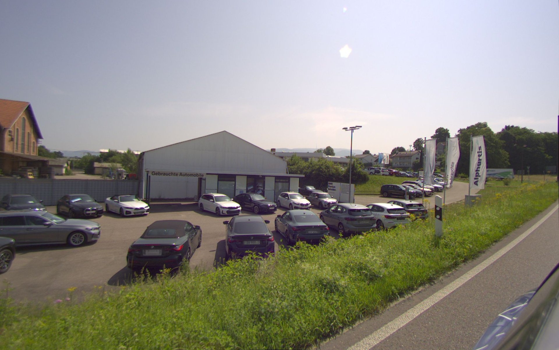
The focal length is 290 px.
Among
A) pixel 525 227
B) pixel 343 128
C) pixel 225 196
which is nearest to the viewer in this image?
pixel 525 227

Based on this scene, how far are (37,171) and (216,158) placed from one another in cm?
4928

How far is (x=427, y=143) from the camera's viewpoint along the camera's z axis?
23317 mm

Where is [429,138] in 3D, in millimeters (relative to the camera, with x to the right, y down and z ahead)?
(12263, -2509, 23008)

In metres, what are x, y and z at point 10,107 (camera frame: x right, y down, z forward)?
(-48.75, -11.30, 53.04)

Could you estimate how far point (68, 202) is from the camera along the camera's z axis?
19.8 metres

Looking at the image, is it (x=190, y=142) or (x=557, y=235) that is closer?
(x=557, y=235)

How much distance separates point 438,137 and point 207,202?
18.4m

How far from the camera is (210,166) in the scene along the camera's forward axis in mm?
33299

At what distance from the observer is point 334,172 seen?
47407 mm

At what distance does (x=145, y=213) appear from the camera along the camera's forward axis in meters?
20.9

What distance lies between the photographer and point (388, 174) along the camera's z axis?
163 feet

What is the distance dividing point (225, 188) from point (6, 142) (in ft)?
153

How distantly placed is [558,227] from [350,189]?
1920cm

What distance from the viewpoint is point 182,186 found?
105 feet

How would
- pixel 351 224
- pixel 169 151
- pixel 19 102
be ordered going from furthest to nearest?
pixel 19 102
pixel 169 151
pixel 351 224

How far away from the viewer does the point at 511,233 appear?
725 centimetres

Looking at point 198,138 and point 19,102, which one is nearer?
point 198,138

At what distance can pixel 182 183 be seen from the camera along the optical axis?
31.9m

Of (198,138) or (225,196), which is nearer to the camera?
(225,196)

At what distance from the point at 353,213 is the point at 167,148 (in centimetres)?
2318

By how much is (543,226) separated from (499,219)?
61.7 inches

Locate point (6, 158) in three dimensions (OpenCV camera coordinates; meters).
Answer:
(-45.83, -2.12, 49.19)
